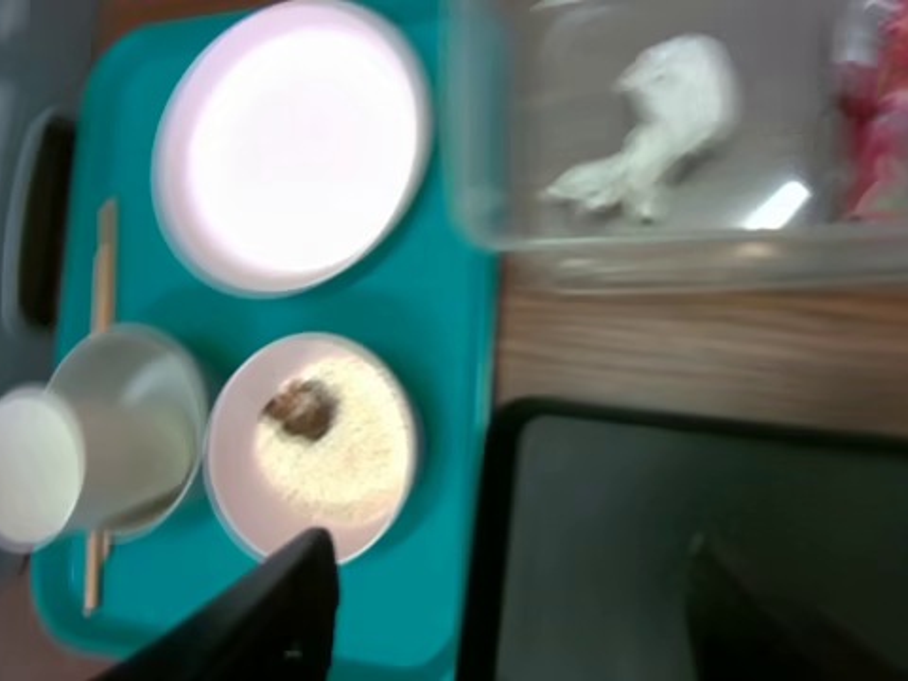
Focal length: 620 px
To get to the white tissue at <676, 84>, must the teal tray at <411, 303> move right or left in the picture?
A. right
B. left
A
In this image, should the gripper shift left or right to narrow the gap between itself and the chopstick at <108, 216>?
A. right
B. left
B
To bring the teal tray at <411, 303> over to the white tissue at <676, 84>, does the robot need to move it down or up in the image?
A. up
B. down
A
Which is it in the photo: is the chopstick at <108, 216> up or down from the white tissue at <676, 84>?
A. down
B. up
A
